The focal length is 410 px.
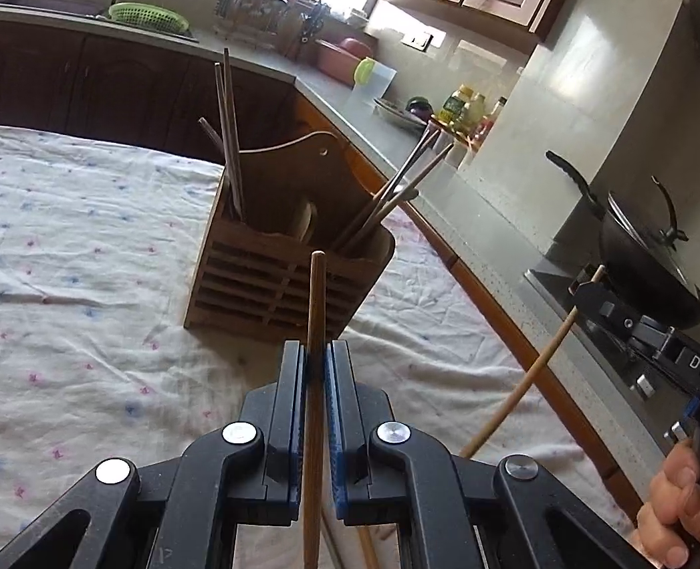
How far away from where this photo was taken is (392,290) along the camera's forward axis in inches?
20.58

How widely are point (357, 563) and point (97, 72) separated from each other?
1232 mm

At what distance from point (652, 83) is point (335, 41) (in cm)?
110.2

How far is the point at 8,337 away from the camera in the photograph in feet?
0.823

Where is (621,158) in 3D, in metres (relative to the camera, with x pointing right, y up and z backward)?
(0.639, 0.267, -0.798)

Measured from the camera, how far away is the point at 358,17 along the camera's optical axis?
4.439 ft

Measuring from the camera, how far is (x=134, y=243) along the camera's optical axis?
0.412m

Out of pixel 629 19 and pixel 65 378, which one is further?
pixel 629 19

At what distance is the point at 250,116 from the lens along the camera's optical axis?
1117 millimetres

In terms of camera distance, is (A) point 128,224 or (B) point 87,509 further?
(A) point 128,224

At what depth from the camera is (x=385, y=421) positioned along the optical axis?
0.303 feet

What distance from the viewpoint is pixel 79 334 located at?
0.293 meters

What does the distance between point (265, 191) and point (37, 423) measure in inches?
10.67

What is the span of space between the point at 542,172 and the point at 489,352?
2.223 feet

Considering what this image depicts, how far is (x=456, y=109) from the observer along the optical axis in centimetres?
132.0

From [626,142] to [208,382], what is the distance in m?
0.956

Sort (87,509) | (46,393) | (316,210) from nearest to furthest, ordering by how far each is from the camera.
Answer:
(87,509), (46,393), (316,210)

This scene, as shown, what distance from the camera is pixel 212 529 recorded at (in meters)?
0.057

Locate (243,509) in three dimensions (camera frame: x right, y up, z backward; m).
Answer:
(-0.019, -0.043, -0.070)

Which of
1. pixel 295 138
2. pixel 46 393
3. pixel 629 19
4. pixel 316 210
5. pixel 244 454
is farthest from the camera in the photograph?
pixel 295 138

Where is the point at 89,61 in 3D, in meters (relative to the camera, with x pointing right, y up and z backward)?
(-0.710, 0.600, -0.873)

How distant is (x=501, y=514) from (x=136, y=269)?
1.325 feet

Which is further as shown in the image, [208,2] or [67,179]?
[208,2]
